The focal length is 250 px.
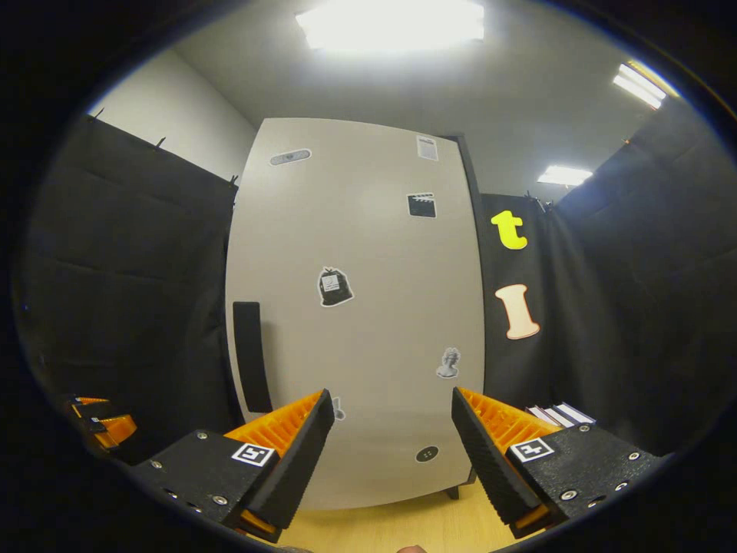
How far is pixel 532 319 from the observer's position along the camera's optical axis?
935 mm

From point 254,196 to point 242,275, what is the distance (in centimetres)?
12.3

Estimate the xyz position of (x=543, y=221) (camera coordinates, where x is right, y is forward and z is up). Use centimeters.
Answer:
(102.1, 113.8, 37.8)

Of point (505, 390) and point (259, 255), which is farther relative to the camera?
point (505, 390)

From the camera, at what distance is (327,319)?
299 mm

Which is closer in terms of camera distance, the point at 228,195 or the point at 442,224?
the point at 442,224

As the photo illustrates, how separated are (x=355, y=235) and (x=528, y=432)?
0.989 feet

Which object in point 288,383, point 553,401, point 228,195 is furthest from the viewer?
point 228,195

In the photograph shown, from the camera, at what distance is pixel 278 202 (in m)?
0.301

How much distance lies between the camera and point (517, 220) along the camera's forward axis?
3.840ft

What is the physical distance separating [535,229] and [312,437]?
4.835 feet

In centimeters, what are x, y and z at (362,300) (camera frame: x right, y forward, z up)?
(-0.8, 31.4, -3.5)

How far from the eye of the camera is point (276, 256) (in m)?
0.292

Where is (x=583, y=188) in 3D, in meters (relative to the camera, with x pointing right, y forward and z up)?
(1.017, 0.761, 0.497)

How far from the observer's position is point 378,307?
0.319m

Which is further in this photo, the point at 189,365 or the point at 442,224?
the point at 189,365

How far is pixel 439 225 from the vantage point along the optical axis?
1.169 feet

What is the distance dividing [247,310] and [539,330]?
1155mm

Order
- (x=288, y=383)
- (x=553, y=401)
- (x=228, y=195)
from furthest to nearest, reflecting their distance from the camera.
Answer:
(x=228, y=195) > (x=553, y=401) > (x=288, y=383)

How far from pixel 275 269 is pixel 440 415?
343 mm

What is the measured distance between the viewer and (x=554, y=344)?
845 mm

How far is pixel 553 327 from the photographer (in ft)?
2.888

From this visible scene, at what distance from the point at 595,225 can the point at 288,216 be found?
119.2 centimetres
